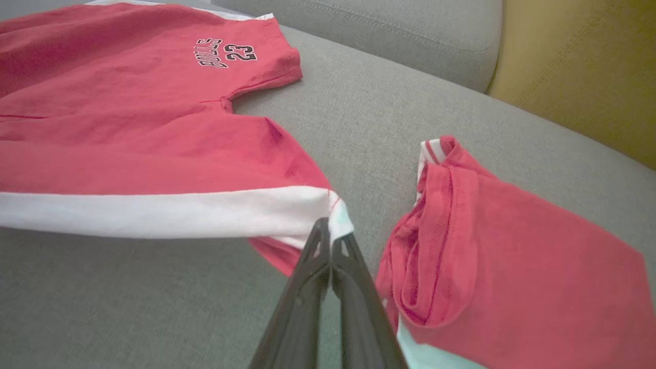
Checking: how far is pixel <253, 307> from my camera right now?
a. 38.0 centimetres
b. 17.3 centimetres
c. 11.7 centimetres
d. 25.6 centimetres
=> b.
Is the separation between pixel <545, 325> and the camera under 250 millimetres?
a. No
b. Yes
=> b.
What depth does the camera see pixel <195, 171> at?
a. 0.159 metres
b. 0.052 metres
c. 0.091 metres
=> a.
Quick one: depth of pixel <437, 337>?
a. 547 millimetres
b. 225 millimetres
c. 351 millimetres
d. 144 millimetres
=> d.
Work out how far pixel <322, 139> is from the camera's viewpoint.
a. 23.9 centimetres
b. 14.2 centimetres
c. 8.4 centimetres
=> a.
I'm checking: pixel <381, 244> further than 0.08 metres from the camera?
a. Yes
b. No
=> a.
